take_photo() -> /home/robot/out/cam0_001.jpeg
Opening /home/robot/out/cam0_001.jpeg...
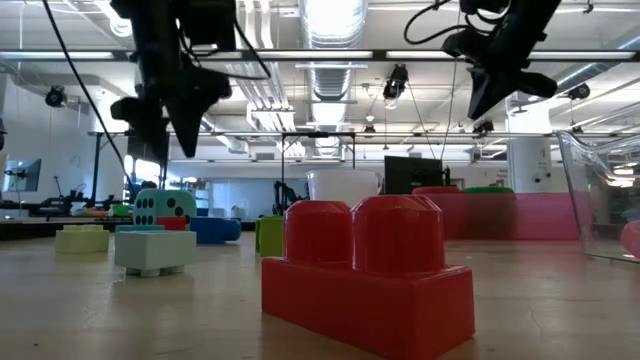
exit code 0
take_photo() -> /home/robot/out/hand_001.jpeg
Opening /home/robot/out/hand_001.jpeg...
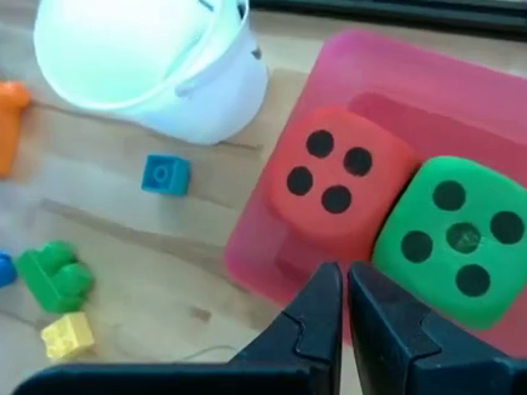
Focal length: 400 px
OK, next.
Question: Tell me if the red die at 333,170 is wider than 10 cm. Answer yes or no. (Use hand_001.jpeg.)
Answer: no

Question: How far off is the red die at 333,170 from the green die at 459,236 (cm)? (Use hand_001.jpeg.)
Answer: 8.0 cm

